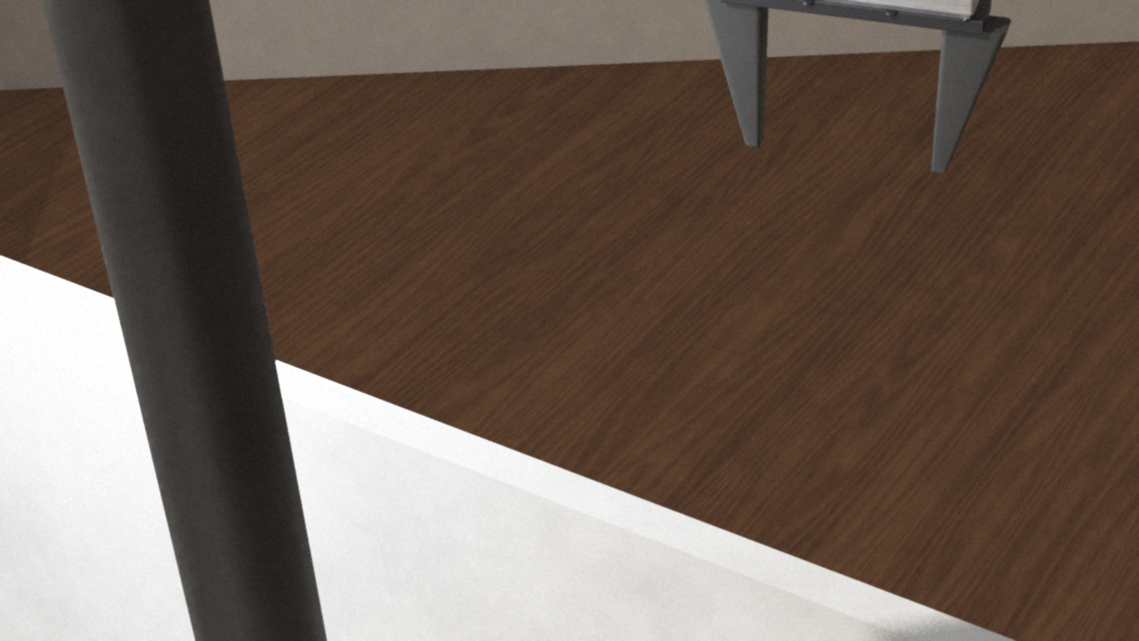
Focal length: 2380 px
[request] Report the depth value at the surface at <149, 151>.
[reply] 60.0 centimeters
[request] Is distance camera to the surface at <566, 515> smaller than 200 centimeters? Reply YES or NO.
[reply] YES
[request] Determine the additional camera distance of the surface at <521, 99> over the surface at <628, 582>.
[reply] 281.6 centimeters
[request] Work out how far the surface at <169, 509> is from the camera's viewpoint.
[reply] 69.5 centimeters
